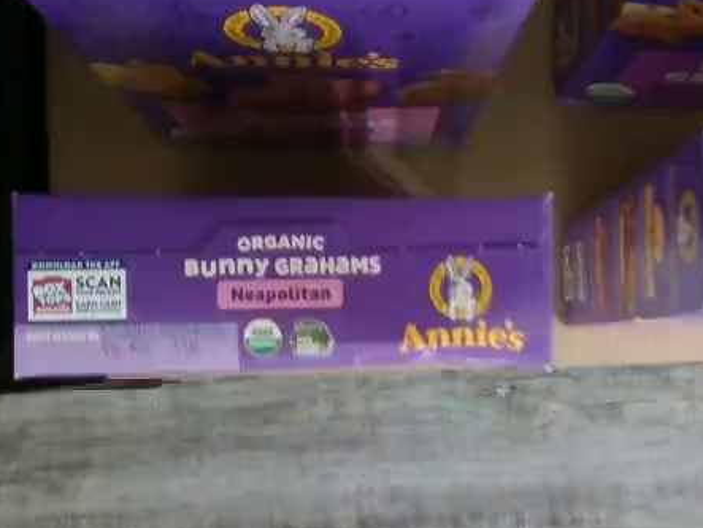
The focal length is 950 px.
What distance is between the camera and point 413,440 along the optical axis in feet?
1.652

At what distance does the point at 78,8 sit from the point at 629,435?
0.357 m

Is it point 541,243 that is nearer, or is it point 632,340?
point 541,243

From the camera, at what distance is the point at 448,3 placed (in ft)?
0.851

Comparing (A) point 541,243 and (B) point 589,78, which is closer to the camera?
(A) point 541,243

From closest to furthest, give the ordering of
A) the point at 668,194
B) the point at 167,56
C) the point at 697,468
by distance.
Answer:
the point at 668,194, the point at 167,56, the point at 697,468

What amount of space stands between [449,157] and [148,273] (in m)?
0.234

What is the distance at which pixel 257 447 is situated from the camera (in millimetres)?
507

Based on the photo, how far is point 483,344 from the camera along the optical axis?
238 millimetres

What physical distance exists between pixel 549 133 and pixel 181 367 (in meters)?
0.261

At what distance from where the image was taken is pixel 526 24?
453 millimetres

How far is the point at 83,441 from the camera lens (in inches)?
20.11

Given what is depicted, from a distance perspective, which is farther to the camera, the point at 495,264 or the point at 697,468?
the point at 697,468

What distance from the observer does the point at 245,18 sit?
0.272m

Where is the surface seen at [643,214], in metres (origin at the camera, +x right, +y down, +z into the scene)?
(0.092, -0.015, 0.304)

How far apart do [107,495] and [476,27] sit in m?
0.342

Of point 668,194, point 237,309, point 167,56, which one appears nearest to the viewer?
point 237,309

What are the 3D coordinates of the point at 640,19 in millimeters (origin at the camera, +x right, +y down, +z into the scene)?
(100, -84, 337)

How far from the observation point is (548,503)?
0.496 meters

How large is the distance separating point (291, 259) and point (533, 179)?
0.758 feet

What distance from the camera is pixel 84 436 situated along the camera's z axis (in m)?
0.511

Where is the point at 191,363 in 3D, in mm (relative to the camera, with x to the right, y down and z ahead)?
(-40, 25, 240)

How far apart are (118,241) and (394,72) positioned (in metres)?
0.118
